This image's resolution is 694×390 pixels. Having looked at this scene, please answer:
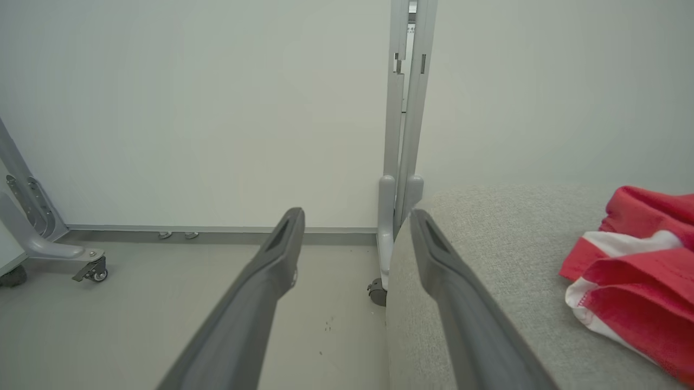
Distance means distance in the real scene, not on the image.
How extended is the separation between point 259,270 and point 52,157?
940 mm

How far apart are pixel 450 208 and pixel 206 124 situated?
554 mm

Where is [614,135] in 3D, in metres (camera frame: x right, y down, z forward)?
(0.602, -0.133, 0.568)

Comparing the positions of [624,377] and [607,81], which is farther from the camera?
[607,81]

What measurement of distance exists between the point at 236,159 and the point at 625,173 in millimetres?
937

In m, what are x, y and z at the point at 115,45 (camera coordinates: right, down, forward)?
(-0.472, -0.309, 0.526)

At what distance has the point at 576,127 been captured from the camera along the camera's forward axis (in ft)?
1.85

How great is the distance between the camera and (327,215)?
71.4 cm

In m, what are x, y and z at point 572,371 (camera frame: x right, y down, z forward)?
(0.138, 0.107, 0.153)

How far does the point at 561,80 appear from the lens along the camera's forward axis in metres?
0.52

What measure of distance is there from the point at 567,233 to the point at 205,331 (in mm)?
308

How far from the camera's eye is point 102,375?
47.5 centimetres

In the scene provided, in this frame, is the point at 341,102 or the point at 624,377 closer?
the point at 624,377

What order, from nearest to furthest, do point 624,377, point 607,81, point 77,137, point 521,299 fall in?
point 624,377, point 521,299, point 607,81, point 77,137

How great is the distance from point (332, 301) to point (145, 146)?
58.2 cm

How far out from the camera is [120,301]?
0.62m

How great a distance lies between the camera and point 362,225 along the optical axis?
72.5 centimetres

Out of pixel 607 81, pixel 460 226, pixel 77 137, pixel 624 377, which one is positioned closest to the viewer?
pixel 624 377

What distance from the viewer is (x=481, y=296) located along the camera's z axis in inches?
2.75

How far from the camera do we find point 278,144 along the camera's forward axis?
62.2 centimetres

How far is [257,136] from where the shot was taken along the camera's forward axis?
0.61 meters

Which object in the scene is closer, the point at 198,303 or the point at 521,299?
the point at 521,299

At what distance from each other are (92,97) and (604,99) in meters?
1.12
